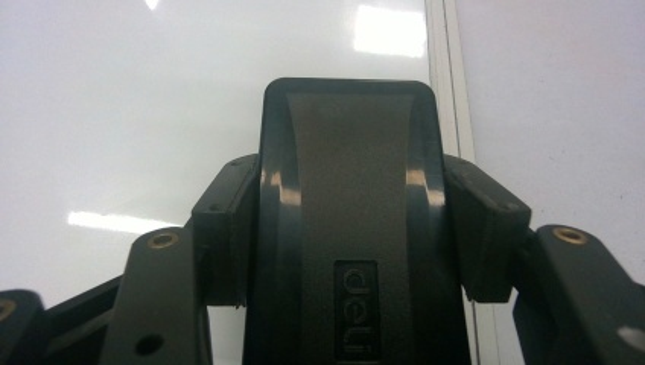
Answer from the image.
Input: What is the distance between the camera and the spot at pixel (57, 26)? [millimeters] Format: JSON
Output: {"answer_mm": 186}
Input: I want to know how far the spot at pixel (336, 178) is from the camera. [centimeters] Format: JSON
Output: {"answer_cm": 8.1}
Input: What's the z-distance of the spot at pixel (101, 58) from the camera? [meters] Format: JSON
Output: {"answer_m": 0.176}
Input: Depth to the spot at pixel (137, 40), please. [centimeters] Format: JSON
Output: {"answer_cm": 18.3}
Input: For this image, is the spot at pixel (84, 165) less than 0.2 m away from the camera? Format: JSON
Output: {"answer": true}
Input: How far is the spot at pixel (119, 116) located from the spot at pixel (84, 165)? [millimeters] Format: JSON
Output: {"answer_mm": 29}
